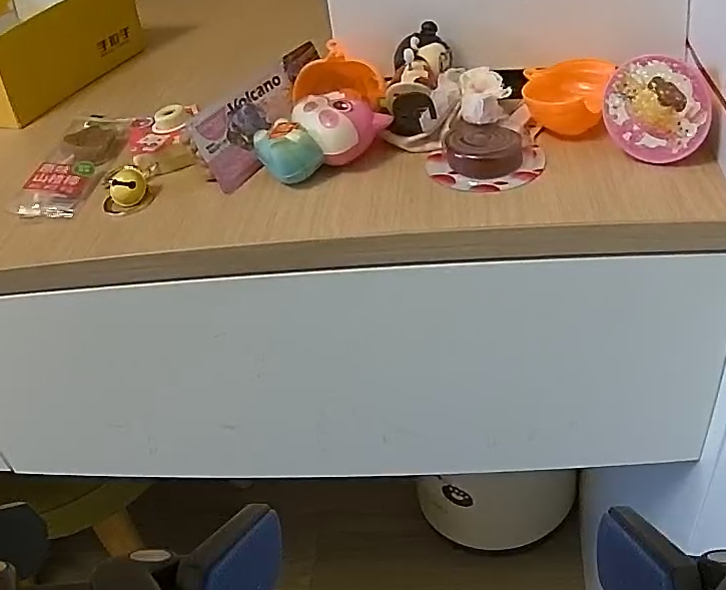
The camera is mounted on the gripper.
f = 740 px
Prompt: Tell me how far it is between the surface at (421, 240) and the surface at (207, 211). Use cm. Use a full sentence.
Response: As the crow flies, the surface at (421, 240) to the surface at (207, 211) is 12.0 cm.

Prompt: Is it the case that the surface at (488, 31) lies farther from the camera than the surface at (159, 67)? Return a boolean.
Response: false

Prompt: Estimate how far from the lens the surface at (421, 240) is. Use cm. Use a full sentence.
Response: The surface at (421, 240) has a depth from the camera of 36.6 cm.

Prompt: In this picture, how far from the camera is the surface at (507, 584) (cm)? Use a full sentence.
Response: In camera coordinates, the surface at (507, 584) has a depth of 133.9 cm.

